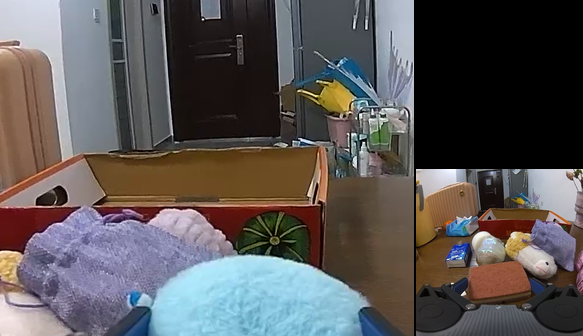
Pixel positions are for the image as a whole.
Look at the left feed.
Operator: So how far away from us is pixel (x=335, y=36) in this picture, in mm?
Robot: 2898 mm
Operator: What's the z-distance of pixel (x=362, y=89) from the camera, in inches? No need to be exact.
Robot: 92 in
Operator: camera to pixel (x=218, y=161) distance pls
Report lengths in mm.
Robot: 583 mm
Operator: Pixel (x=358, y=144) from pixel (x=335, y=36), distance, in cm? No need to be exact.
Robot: 110 cm
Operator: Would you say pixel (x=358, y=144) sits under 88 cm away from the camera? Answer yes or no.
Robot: no
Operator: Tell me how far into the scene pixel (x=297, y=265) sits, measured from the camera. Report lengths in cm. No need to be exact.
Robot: 14 cm
